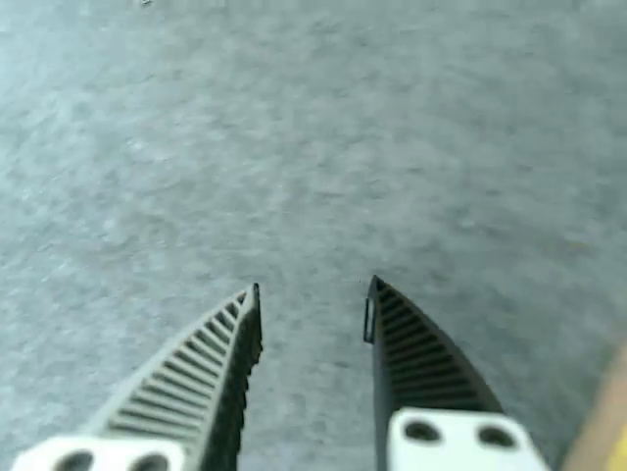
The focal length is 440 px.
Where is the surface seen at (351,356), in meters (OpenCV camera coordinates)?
(0.018, 0.053, 0.199)

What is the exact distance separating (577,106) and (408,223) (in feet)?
0.349

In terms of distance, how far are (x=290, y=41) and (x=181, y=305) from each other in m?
0.153

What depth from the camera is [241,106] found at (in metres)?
0.236

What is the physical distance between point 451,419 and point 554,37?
0.768 ft

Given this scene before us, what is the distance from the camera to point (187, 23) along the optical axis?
252 mm

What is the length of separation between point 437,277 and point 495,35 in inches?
5.36

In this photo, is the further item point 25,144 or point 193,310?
point 25,144

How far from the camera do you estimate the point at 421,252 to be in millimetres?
209

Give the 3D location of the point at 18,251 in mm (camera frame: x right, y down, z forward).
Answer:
(-147, 7, 223)

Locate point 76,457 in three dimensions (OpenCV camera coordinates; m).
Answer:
(-0.038, 0.035, 0.071)

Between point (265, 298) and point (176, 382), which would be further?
point (265, 298)

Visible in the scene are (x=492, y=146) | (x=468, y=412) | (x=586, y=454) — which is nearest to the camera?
(x=468, y=412)

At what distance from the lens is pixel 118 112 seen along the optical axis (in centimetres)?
23.9

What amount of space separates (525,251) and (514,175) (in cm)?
3.8

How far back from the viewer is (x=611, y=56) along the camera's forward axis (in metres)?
0.230

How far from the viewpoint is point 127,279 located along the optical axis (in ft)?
0.707

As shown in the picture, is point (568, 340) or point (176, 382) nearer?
point (176, 382)

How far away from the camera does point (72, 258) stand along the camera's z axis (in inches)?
8.66

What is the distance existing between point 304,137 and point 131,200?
94mm

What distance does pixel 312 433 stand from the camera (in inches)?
7.56

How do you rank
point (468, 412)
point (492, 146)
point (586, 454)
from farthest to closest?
point (492, 146) > point (586, 454) > point (468, 412)

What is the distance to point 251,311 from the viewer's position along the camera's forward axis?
115 millimetres
